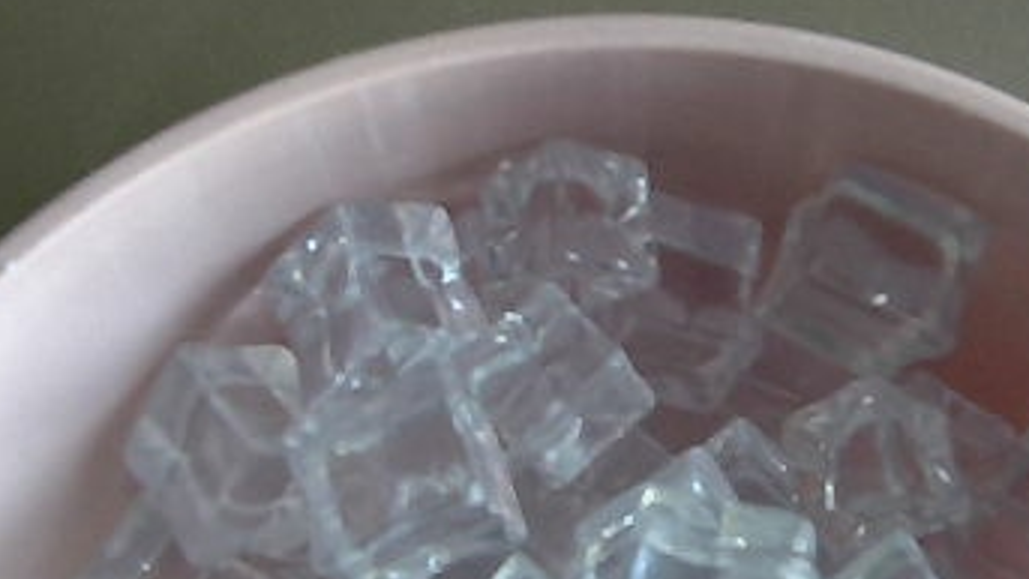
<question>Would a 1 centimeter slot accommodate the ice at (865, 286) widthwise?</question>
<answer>Nope.</answer>
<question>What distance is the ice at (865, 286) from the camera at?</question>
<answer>18.6 centimeters.</answer>
